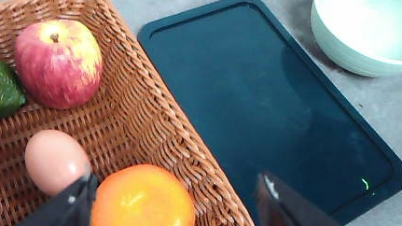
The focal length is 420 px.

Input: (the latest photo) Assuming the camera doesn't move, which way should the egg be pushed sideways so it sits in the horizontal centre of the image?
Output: right
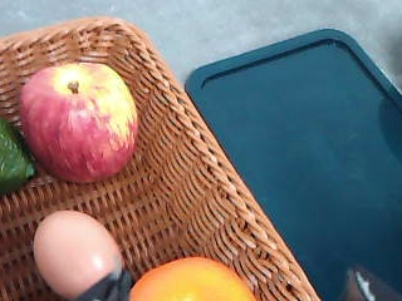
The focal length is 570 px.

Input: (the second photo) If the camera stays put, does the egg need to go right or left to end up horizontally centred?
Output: right
